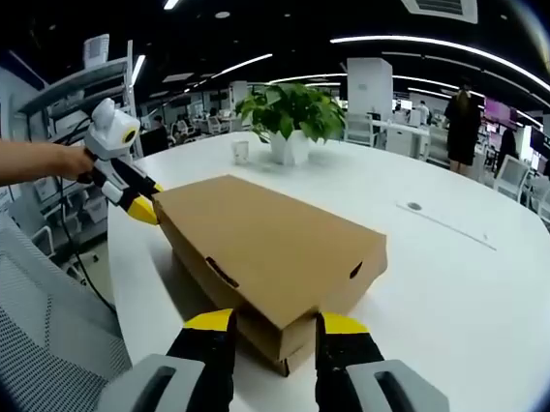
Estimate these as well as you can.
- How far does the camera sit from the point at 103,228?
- 65.3 in
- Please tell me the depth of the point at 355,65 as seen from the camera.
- 167.9 in
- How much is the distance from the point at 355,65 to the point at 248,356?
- 241.3 in
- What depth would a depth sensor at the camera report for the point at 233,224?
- 6.8 in
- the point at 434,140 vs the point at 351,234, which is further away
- the point at 434,140
